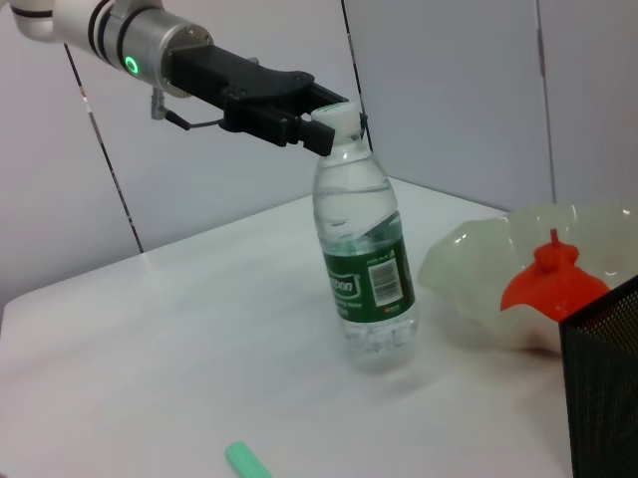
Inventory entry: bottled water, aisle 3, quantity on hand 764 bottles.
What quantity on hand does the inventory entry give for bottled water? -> The entry gives a quantity of 764 bottles.
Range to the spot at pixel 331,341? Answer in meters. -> approx. 0.55 metres
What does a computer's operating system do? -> It manages the computer's hardware and lets other programs run on it.
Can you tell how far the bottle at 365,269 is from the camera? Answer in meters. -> approx. 0.44 metres
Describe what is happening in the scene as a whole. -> A robot arm with a black gripper is holding a clear plastic bottle by its cap over a white table. A pale translucent bowl with a red object at it sits to the right, beside a black mesh container. Plain light-coloured panels form the background.
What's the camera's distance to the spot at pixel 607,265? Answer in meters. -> approx. 0.54 metres
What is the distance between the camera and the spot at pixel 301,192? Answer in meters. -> approx. 0.98 metres
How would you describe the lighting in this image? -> Fairly even, slightly dim indoor light
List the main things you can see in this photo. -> Robot gripper, plastic bottle, pale bowl, red object, black mesh container, mint-green object, white table
